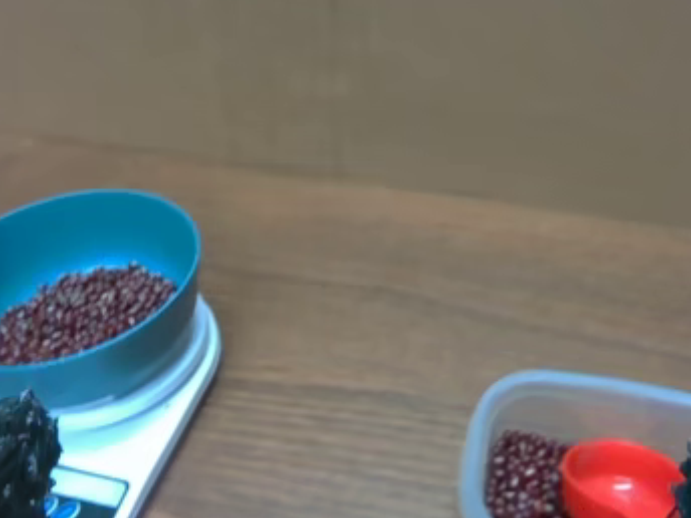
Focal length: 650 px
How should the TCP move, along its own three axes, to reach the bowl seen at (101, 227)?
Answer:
The TCP reaches the bowl seen at (101, 227) after a tool-frame translation of 20.9 cm left, 15.2 cm down and 35.5 cm forward.
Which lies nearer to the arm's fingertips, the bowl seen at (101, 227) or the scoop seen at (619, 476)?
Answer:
The scoop sits closer.
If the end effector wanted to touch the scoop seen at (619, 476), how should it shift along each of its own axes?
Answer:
You'd move 13.4 cm right, 22.7 cm down and 19.7 cm forward.
